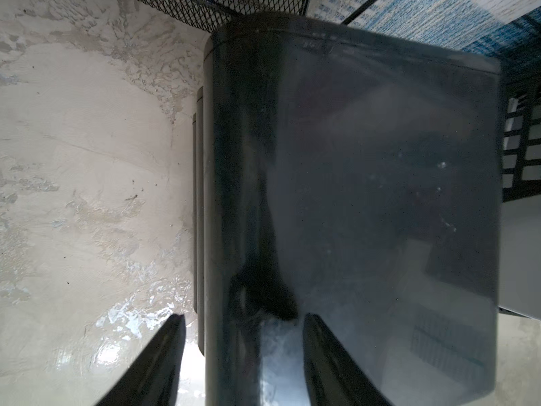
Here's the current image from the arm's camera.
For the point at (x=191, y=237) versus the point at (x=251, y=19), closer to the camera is the point at (x=251, y=19).
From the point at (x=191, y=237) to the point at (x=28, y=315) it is 173 millimeters.
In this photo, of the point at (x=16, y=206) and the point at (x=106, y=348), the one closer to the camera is the point at (x=16, y=206).
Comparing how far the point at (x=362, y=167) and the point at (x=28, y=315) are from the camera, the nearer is the point at (x=362, y=167).
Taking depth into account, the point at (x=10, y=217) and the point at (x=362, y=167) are 310 millimeters apart.
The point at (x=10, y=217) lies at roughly 196 millimeters from the camera.
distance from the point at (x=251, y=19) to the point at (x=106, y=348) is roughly 312 millimeters
